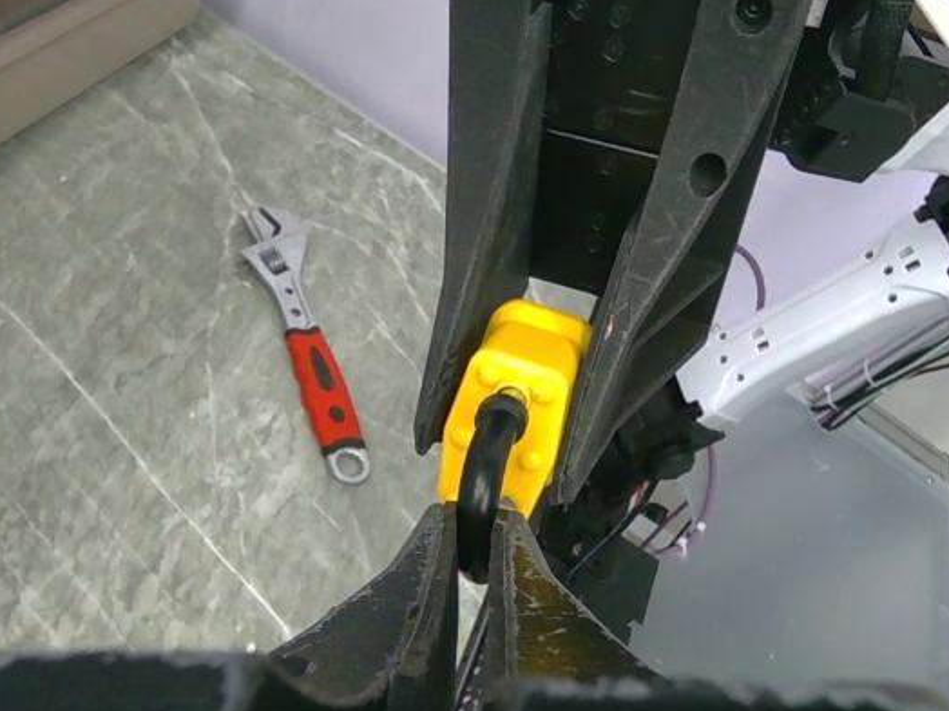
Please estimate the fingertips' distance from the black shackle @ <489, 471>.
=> Roughly 11 mm.
